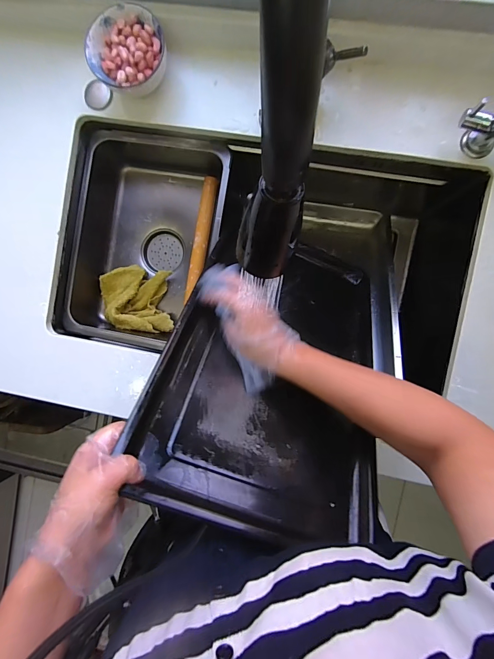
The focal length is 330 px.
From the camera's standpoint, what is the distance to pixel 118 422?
0.331 m

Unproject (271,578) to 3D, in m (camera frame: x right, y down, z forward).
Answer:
(0.019, 0.189, 0.254)

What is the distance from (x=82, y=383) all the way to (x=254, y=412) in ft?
1.105

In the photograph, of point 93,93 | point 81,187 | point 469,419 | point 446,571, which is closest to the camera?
point 446,571

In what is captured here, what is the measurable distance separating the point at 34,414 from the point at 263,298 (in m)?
0.939

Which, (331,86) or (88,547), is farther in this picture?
(331,86)

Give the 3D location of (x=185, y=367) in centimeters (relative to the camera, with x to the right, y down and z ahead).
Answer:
(-7.4, 4.5, 39.8)

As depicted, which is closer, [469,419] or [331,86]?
[469,419]

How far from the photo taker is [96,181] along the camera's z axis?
59.4cm

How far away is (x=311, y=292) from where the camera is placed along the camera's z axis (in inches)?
22.12

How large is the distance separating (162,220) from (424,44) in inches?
18.88

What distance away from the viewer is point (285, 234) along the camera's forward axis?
248 mm

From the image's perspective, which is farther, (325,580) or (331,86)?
(331,86)

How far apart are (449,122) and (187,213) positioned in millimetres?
437

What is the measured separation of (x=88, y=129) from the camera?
0.561m

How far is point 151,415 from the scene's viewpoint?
13.75 inches

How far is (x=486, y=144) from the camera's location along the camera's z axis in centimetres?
46.4

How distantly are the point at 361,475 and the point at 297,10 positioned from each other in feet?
1.308

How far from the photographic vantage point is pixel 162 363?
14.99 inches

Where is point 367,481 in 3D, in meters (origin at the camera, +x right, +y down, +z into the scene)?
(0.135, 0.171, 0.376)

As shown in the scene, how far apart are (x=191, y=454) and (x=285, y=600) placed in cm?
15.7

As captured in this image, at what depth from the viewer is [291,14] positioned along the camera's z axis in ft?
0.420

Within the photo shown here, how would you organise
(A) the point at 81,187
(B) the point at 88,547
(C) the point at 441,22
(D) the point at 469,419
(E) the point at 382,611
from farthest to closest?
(A) the point at 81,187
(C) the point at 441,22
(D) the point at 469,419
(B) the point at 88,547
(E) the point at 382,611
